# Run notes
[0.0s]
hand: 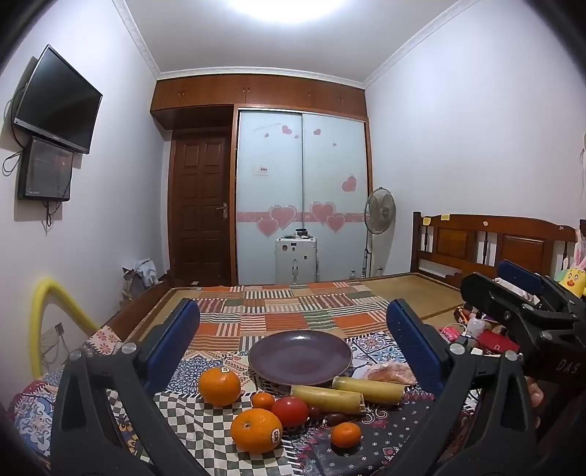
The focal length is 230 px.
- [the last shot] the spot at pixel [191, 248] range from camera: 273.5 cm.
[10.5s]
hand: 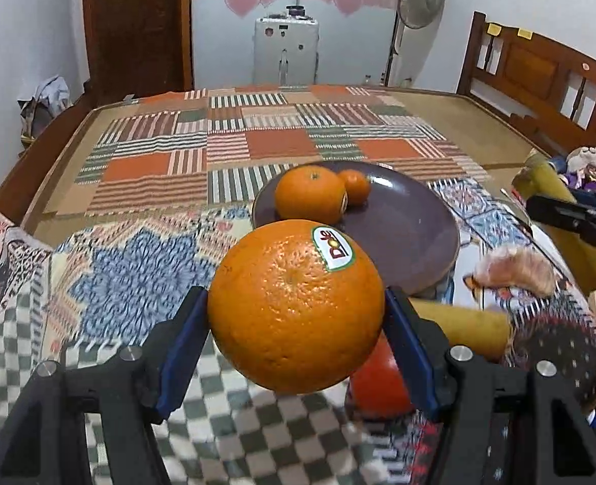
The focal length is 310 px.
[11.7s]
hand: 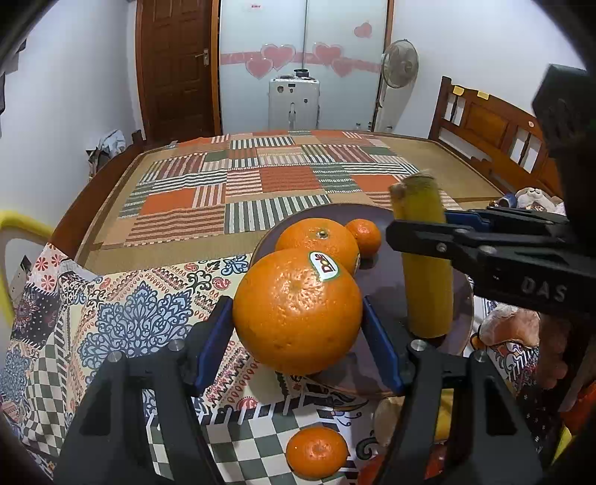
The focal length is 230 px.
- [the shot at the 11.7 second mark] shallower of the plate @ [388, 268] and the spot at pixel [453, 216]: The spot at pixel [453, 216].
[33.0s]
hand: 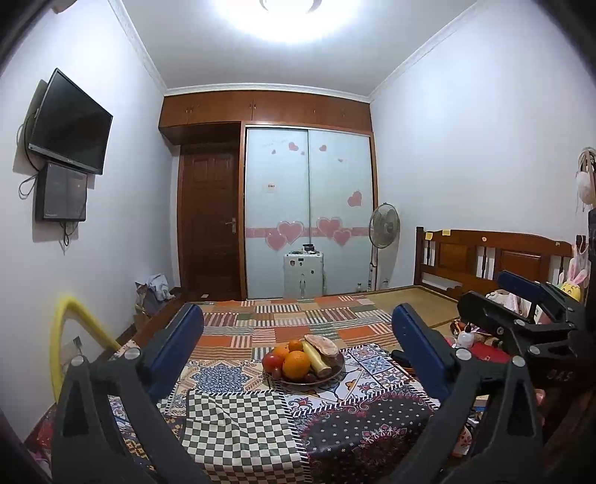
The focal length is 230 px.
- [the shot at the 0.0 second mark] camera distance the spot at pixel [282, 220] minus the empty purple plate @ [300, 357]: 194.9 cm.
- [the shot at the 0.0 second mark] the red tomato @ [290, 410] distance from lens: 22.0 cm.
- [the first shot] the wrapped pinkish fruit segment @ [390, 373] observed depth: 31.4 cm.
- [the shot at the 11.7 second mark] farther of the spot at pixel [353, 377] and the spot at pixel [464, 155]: The spot at pixel [464, 155].
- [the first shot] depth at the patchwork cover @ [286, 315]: 105.0 cm.
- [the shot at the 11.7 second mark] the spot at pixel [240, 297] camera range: 10.4 cm.
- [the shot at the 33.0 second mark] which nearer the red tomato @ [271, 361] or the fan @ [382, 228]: The red tomato.
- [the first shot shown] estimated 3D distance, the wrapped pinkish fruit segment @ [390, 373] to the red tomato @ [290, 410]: 19.8 cm.
